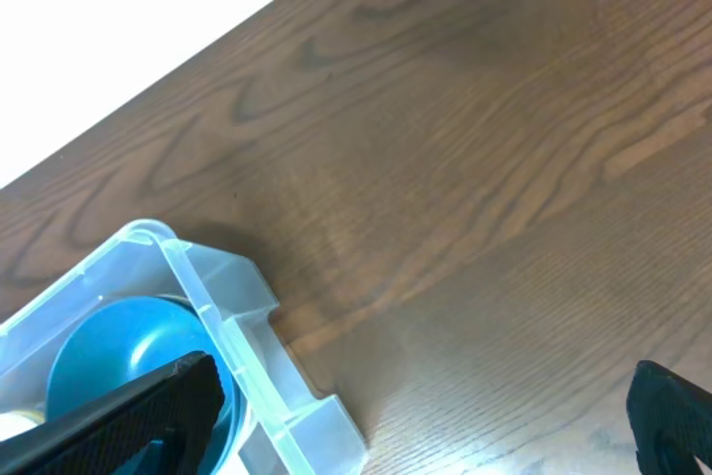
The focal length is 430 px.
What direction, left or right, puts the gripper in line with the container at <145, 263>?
left

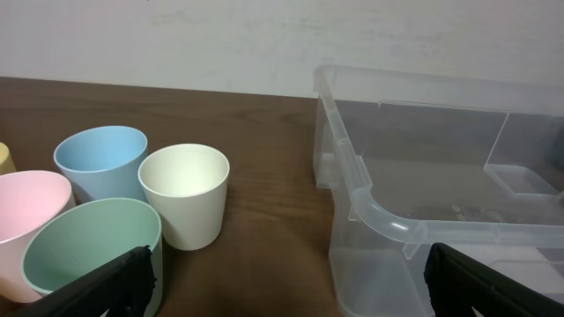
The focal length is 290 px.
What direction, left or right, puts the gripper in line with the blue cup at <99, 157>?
left

